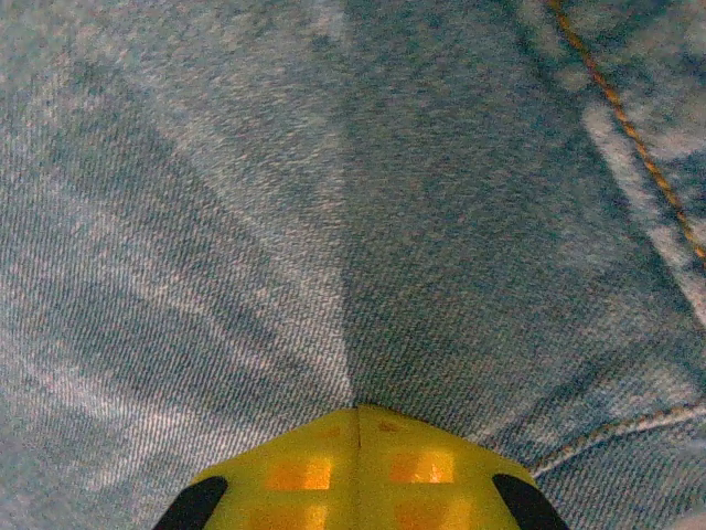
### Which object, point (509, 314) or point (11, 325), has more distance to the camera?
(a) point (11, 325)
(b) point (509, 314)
a

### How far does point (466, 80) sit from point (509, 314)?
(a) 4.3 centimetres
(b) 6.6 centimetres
a

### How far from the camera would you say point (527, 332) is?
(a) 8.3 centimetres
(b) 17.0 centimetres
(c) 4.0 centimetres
a

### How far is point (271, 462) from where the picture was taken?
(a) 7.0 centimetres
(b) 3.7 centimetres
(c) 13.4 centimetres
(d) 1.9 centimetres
a

